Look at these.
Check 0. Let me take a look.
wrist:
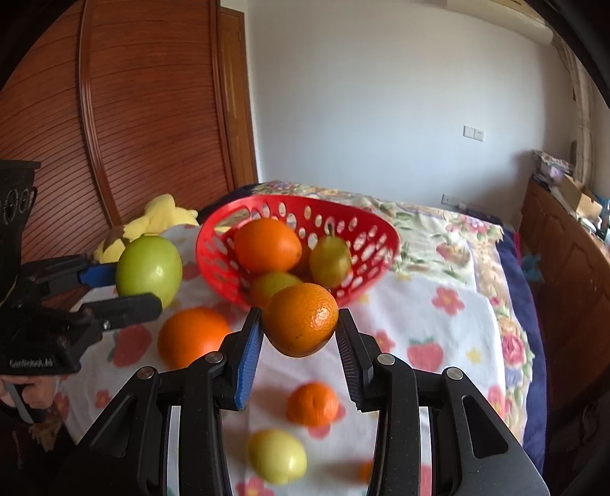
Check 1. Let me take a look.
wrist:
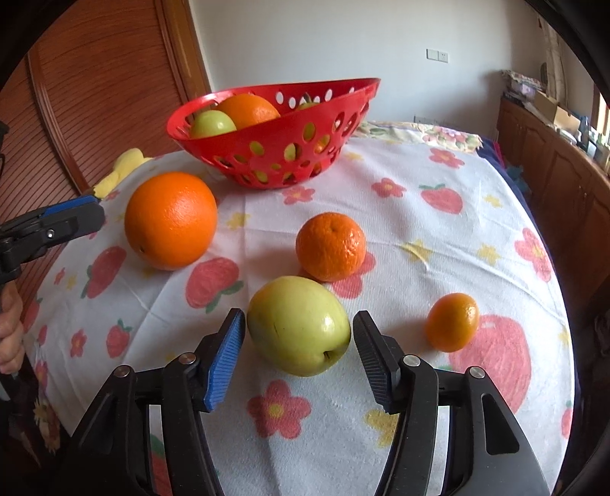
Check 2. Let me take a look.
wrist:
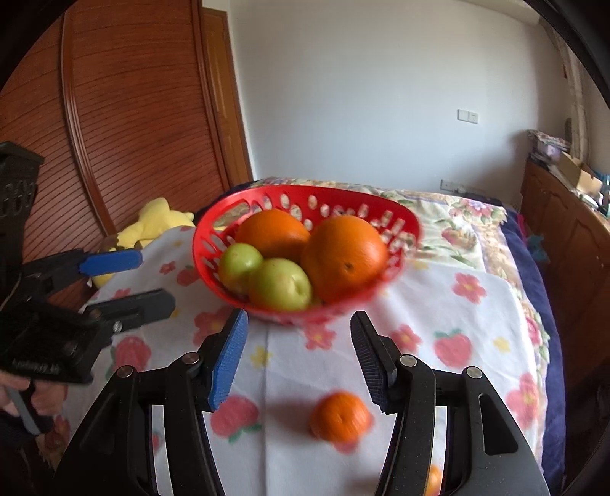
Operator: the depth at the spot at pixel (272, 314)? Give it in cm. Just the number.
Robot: 16.3
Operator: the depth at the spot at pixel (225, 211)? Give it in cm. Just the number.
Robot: 30.0
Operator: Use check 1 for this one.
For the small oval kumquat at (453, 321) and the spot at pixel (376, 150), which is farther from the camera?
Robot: spot at pixel (376, 150)
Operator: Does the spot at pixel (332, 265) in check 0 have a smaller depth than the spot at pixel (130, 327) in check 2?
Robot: No.
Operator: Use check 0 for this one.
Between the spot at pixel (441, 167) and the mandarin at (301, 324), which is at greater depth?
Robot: spot at pixel (441, 167)
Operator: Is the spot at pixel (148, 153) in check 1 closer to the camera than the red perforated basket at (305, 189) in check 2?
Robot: No.
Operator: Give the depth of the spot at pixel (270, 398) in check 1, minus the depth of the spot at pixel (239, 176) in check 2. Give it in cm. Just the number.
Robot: -201.9
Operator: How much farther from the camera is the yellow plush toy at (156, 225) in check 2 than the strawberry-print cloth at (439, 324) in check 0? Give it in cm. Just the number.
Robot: 35.4
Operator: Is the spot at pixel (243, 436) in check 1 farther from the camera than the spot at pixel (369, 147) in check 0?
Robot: No.
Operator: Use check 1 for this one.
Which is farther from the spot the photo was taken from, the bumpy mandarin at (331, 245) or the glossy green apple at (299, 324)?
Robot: bumpy mandarin
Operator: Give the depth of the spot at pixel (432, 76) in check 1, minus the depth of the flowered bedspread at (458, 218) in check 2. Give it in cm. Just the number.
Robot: 31.8
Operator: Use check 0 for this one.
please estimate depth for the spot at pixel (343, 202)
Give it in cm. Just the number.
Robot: 118.6
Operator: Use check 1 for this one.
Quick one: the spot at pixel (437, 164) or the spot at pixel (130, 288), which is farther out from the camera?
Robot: spot at pixel (437, 164)
